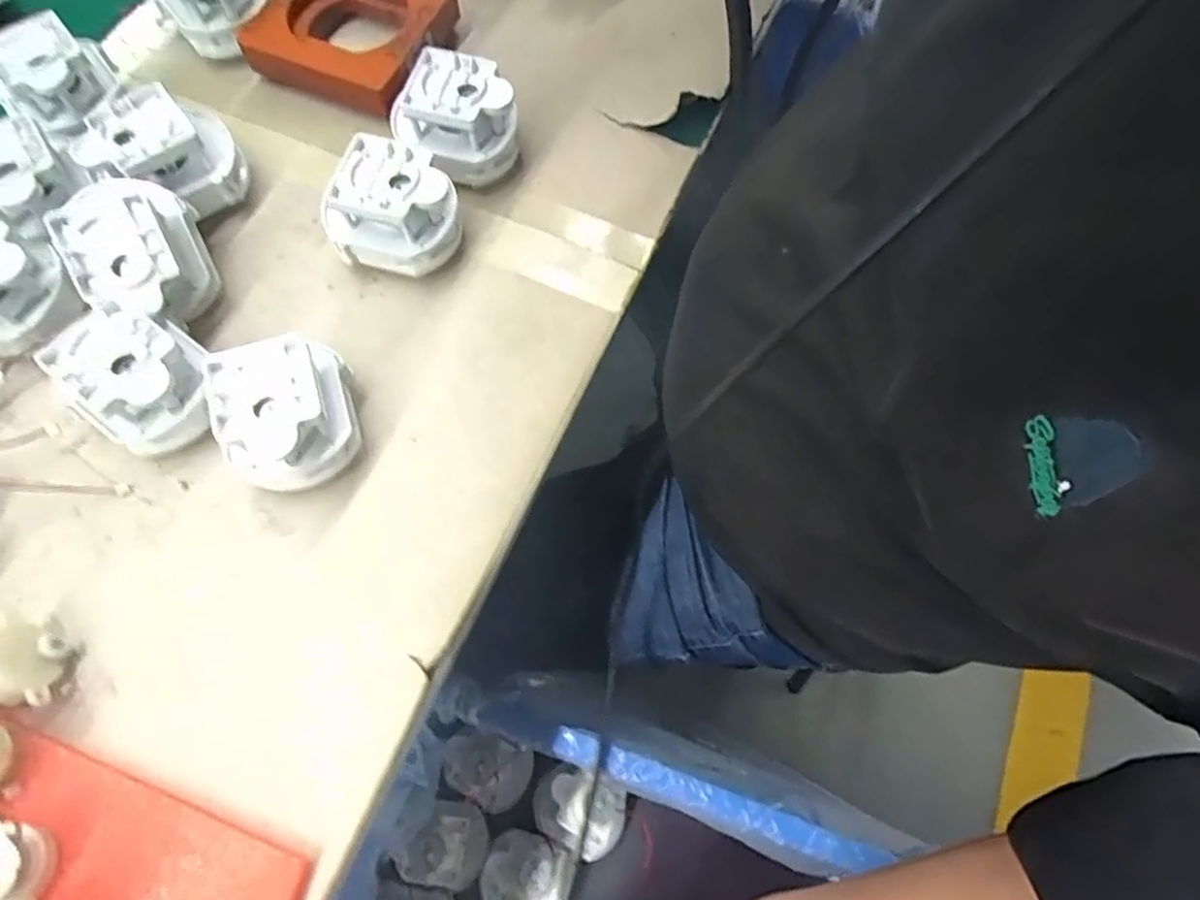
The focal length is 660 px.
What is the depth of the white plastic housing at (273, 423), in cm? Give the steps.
Edges: (208, 413), (357, 413)
Actual size ~ 7.0 cm
Size in pixels = 357 - 208 = 149 px
Distance = focal length * actual size / size in pixels = 660 * 7.0 / 149 = 31.0 cm
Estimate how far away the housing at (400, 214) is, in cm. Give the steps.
Edges: (389, 137), (389, 273)
Actual size ~ 7.2 cm
Size in pixels = 273 - 137 = 136 px
Distance = focal length * actual size / size in pixels = 660 * 7.2 / 136 = 34.9 cm
